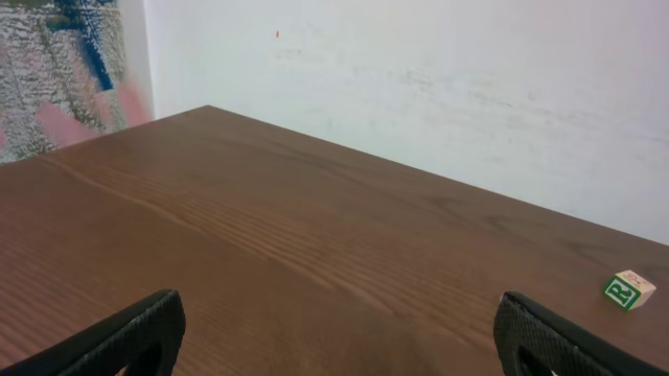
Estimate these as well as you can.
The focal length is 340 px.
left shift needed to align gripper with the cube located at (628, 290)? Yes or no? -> no
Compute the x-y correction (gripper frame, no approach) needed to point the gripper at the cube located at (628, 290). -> 32.3 centimeters to the right, 19.4 centimeters down
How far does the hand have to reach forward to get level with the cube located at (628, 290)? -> 21.4 centimeters
